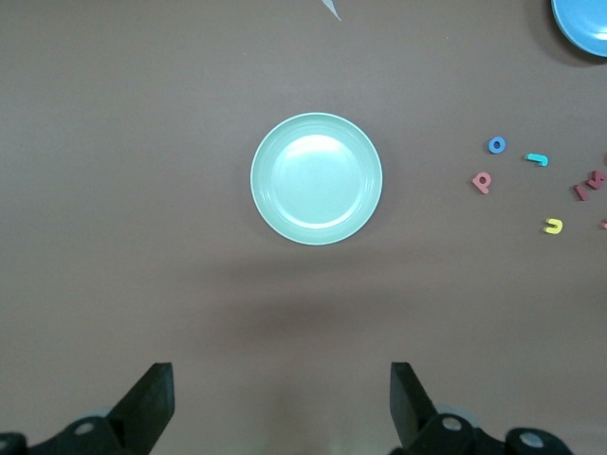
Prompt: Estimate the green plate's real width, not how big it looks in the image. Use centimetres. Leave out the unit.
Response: 19.6

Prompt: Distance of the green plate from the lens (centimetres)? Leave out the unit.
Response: 56.6

